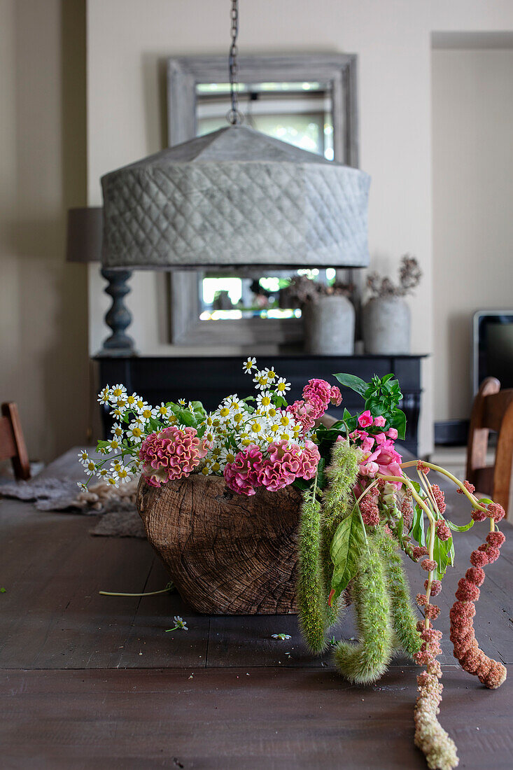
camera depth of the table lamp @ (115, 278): 150 in
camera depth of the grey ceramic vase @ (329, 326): 151 in
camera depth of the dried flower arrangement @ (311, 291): 152 in
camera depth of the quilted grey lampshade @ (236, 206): 81 in
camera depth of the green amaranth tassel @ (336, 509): 66 in
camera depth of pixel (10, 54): 168 in
